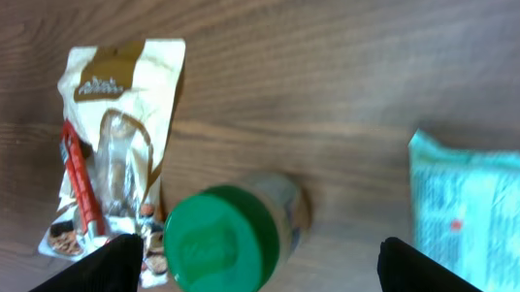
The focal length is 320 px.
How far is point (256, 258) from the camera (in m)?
0.16
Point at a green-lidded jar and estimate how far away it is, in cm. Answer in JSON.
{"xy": [238, 226], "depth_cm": 16.1}
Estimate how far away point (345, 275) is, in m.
0.23
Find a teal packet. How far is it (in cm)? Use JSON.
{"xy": [494, 196], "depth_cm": 16.2}
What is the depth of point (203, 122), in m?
0.27
